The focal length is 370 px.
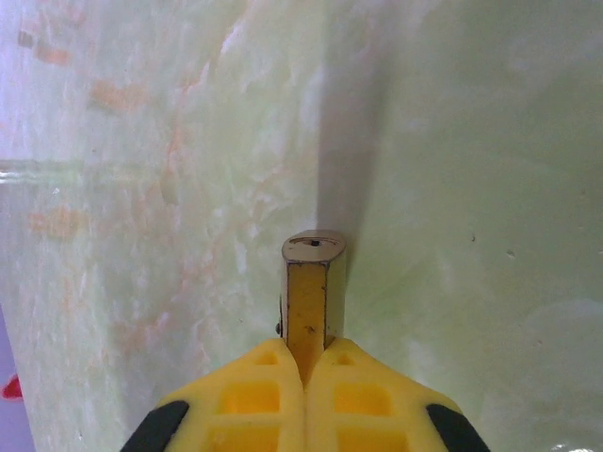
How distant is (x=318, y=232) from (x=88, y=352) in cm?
26.5

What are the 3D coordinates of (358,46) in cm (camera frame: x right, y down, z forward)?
(1.8, -5.7, 11.7)

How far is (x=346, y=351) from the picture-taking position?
0.278 feet

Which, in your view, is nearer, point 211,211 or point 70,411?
point 211,211

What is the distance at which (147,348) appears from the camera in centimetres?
22.7

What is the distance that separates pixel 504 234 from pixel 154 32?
19.5 cm

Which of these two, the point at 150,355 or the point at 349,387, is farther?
the point at 150,355

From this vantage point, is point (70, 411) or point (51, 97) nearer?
point (51, 97)

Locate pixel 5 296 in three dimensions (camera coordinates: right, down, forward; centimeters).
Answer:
(-39.1, 9.3, 48.3)

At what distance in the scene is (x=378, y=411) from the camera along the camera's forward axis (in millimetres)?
71

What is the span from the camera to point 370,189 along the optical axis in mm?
118

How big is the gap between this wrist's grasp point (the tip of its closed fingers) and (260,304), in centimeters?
6.3

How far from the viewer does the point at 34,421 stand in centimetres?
42.7

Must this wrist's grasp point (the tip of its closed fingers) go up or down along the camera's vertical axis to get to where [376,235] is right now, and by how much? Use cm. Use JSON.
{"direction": "up", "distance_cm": 2.7}

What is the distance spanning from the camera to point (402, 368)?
11.5cm

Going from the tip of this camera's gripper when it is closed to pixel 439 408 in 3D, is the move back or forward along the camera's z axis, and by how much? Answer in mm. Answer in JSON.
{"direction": "back", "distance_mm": 34}

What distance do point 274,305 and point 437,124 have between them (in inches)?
3.59

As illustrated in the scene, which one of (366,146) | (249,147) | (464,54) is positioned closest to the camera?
(464,54)

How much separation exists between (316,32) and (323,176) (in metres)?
0.050

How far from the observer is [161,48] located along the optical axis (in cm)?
19.1

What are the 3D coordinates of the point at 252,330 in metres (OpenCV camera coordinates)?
(-0.021, 0.045, 0.160)

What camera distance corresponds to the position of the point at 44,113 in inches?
12.67

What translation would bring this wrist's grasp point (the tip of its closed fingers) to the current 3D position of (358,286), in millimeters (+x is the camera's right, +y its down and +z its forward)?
(18, -9, 28)

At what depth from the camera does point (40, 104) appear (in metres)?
0.328

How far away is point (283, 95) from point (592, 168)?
0.098 m

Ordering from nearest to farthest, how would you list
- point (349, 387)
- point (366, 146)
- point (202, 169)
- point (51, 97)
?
point (349, 387) → point (366, 146) → point (202, 169) → point (51, 97)

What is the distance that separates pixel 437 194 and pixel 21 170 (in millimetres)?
440
